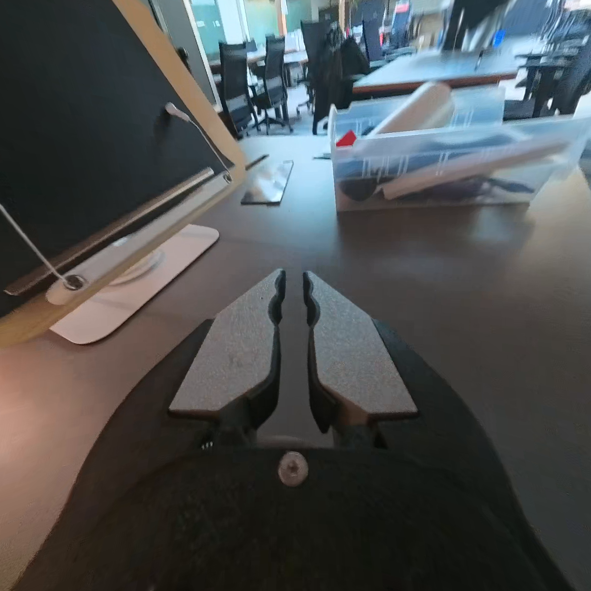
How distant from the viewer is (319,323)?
0.095 metres

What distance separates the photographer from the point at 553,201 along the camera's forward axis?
1.098ft

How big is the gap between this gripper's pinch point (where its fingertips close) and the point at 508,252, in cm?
27.2

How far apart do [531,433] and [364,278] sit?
176 millimetres

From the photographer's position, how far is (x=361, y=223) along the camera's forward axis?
0.357m

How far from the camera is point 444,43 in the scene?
195.8 cm

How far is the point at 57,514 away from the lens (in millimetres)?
161

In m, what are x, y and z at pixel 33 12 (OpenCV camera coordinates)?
(-0.214, -0.231, 0.203)

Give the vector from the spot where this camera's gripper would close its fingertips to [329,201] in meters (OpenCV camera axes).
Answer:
(0.057, -0.143, 0.263)

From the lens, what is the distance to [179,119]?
278mm

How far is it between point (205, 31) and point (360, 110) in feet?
21.803

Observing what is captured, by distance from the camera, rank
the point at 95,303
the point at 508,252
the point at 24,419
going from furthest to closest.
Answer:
the point at 95,303, the point at 508,252, the point at 24,419

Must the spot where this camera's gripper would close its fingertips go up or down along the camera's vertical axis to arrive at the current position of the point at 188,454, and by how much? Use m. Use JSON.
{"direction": "down", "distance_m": 0.050}

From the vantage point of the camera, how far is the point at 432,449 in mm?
56

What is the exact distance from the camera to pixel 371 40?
8.068ft

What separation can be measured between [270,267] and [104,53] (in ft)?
0.844

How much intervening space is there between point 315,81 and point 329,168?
176.0 centimetres

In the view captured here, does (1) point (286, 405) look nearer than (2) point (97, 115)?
Yes

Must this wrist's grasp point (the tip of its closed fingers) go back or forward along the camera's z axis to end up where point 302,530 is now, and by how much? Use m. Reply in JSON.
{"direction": "back", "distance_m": 0.110}

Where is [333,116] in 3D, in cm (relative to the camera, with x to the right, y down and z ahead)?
(6.4, -30.2, 41.8)

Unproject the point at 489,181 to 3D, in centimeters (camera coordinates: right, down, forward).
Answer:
(25.9, -15.2, 33.1)

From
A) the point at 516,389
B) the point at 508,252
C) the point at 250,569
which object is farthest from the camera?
the point at 508,252

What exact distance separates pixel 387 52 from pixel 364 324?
7151mm

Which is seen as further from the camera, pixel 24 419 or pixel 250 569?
pixel 24 419

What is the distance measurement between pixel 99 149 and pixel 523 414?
39.1 cm

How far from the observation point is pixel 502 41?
426.2 centimetres

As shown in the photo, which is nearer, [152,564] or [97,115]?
[152,564]
